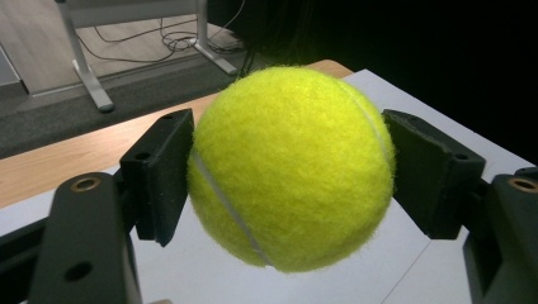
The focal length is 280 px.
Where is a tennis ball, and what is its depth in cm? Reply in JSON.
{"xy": [289, 175], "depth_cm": 7.8}
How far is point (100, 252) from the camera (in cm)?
5.3
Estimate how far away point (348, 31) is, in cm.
139.6
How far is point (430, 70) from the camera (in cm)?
110.6
